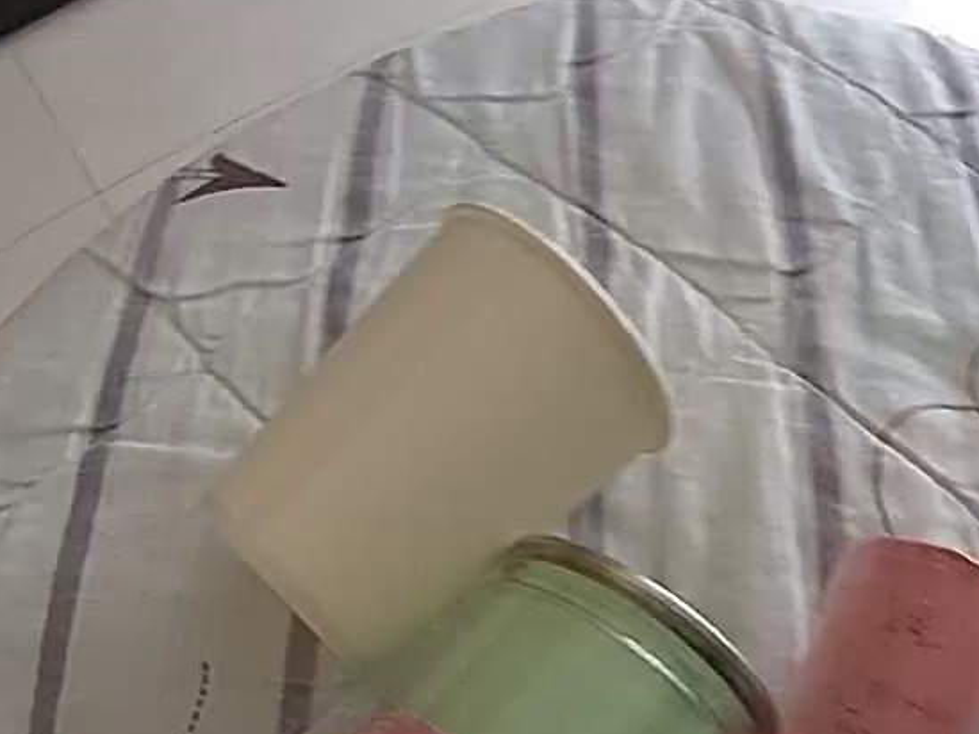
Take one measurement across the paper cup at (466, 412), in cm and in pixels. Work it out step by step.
Physical span ≈ 8.8 cm
Opposite edges: (276, 593), (598, 287)
Span in pixels = √((598 - 276)² + (593 - 287)²) = 444 px
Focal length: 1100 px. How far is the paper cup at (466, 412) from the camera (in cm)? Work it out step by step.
Distance from the camera = focal length × physical span / span in pixels = 1100 × 8.8 / 444 = 21.8 cm
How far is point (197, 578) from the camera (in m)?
0.26
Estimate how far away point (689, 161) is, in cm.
32.1
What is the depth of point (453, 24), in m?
1.35
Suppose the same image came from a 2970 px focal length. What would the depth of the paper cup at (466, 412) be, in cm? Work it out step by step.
Distance from the camera = focal length × physical span / span in pixels = 2970 × 8.8 / 444 = 58.9 cm
